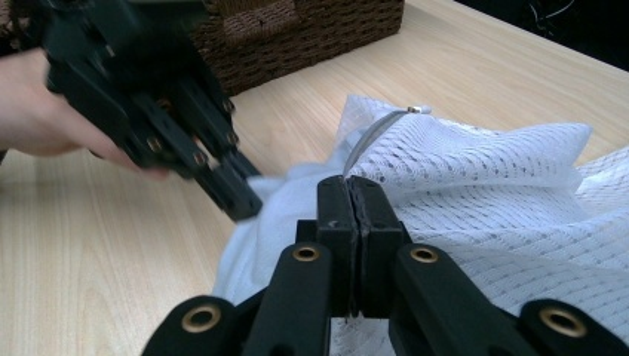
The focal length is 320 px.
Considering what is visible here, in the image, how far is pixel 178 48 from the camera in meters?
0.184

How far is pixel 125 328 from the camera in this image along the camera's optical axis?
0.676 feet

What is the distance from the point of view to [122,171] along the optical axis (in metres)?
0.296

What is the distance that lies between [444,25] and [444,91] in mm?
146

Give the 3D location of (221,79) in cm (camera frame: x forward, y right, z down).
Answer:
(33.8, -9.7, -10.3)

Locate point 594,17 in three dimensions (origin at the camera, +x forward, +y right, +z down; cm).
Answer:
(120.6, 105.2, -60.4)

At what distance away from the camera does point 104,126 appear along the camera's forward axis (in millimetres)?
161

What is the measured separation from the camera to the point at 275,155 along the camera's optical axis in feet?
0.967

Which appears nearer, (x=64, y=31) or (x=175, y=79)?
(x=64, y=31)

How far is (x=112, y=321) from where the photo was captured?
209 millimetres

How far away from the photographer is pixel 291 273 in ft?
0.211

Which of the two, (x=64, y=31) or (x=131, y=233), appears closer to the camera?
(x=64, y=31)

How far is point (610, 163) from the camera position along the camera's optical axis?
24.5 cm

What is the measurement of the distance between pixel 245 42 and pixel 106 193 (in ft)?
0.634

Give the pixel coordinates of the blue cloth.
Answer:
[258, 229]

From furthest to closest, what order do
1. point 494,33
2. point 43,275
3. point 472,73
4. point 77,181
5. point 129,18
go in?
point 494,33
point 472,73
point 77,181
point 43,275
point 129,18

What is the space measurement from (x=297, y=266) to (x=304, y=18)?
333mm

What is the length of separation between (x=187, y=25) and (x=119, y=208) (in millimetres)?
175
